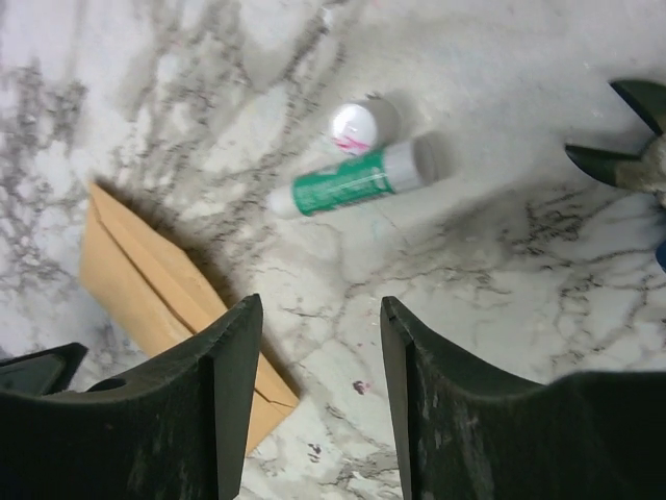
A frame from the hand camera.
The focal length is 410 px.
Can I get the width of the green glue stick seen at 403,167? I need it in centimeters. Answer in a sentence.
The green glue stick seen at 403,167 is approximately 1.8 cm in width.
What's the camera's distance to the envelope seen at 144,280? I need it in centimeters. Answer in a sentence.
Looking through the camera, the envelope seen at 144,280 is about 31.3 cm away.
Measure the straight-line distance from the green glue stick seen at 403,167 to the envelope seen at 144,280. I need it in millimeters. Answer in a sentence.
Taking depth into account, the green glue stick seen at 403,167 and the envelope seen at 144,280 are 243 mm apart.
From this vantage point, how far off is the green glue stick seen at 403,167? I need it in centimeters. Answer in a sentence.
The green glue stick seen at 403,167 is at a depth of 15.1 cm.
